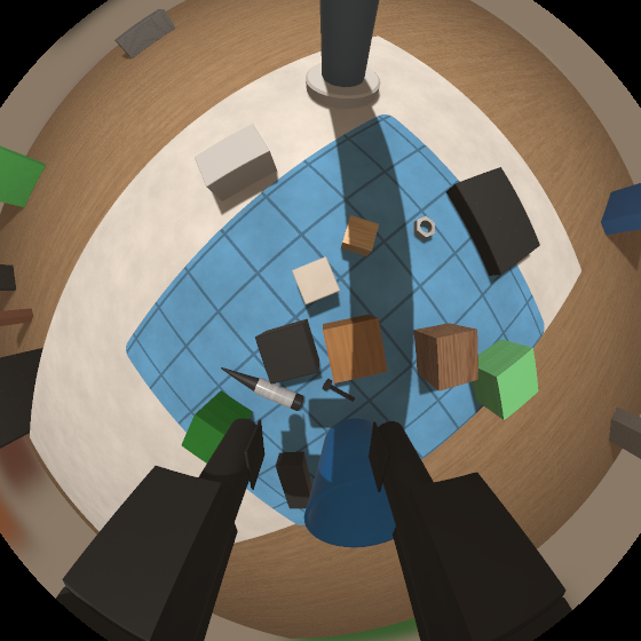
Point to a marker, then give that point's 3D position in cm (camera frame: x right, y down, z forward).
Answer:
(269, 390), at (-4.7, 6.5, 21.3)

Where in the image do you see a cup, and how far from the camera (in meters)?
[349, 504], 0.178 meters

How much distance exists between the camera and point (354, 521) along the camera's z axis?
0.158 metres

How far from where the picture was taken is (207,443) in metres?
0.175

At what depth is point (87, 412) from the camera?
0.801 ft

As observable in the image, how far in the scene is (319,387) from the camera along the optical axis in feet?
0.748

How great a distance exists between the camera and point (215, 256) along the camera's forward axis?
0.218m

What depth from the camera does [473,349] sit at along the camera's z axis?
0.170 m

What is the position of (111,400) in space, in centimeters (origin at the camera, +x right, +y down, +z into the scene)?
(-30.2, 11.5, 23.9)

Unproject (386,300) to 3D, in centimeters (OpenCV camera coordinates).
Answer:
(6.2, -1.9, 21.9)

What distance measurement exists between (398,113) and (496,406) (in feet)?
1.127

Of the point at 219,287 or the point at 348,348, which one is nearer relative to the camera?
the point at 348,348

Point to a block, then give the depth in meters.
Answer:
[355, 348], 0.180 meters

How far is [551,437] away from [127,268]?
2201mm

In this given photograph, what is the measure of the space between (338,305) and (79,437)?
543mm

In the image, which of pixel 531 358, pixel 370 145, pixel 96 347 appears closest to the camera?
pixel 531 358

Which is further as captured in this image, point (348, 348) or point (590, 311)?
point (590, 311)

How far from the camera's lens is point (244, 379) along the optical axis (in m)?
0.215

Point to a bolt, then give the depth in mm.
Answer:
(337, 389), 220 mm

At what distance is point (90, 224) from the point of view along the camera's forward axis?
35.29 inches

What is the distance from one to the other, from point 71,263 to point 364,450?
1.886 m

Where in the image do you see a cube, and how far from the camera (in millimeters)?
(316,281), 189 millimeters
